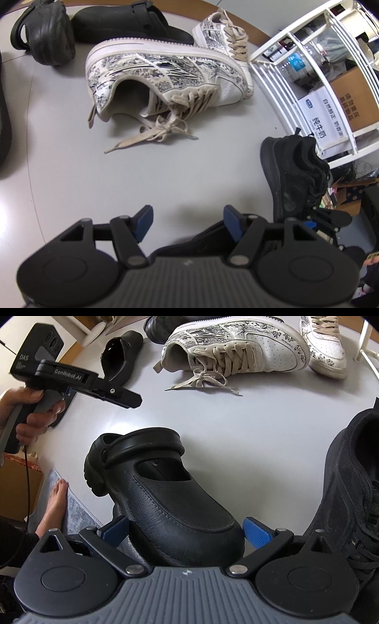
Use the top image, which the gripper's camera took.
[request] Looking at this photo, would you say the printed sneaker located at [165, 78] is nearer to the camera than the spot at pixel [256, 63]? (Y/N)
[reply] Y
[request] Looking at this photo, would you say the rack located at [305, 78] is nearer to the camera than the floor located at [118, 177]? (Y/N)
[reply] N
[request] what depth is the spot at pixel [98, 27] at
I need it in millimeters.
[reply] Somewhere near 219 millimeters.
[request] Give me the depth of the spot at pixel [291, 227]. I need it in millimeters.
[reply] That's 77 millimeters.
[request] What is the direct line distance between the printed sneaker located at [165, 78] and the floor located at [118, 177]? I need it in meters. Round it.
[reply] Straight line: 0.14 meters.
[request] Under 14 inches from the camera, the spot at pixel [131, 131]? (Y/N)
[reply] Y
